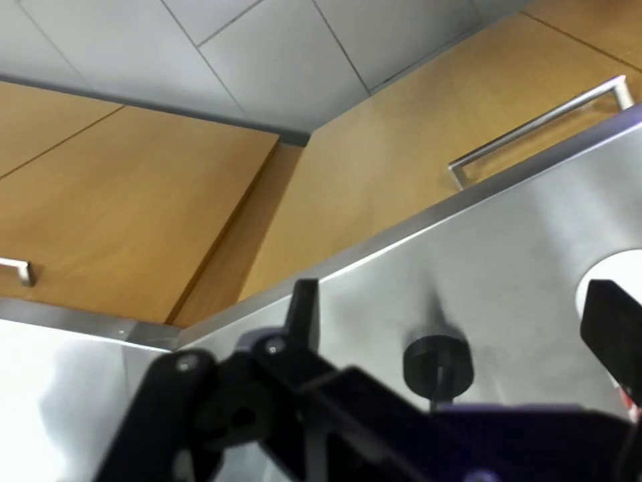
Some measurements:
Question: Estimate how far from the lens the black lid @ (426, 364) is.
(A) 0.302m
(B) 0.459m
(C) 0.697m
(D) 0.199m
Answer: B

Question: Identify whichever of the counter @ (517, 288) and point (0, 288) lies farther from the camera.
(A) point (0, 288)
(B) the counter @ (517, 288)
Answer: A

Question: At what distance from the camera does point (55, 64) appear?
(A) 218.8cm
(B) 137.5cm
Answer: B

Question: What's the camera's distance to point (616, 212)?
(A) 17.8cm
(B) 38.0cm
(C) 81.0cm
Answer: B

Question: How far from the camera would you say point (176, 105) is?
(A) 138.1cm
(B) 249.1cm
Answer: A

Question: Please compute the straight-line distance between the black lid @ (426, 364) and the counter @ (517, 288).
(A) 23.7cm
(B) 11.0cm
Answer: B

